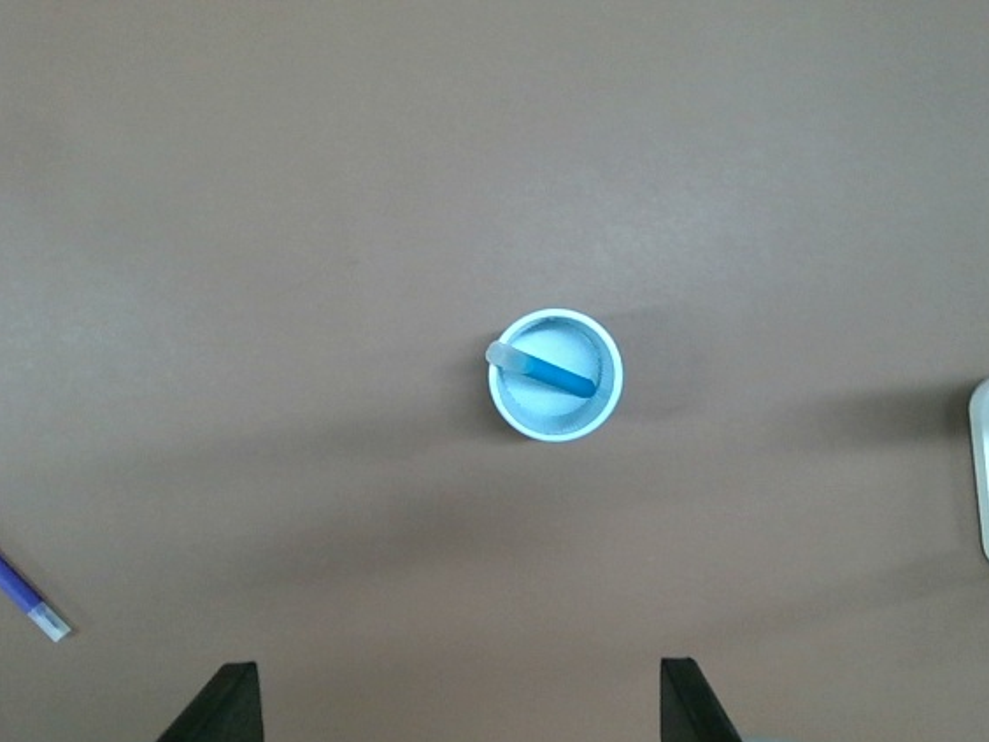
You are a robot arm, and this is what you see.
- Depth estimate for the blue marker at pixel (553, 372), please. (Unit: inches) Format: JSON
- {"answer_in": 20.6}
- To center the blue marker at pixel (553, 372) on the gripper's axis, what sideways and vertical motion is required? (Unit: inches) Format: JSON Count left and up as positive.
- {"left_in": -2.0, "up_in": 2.2}
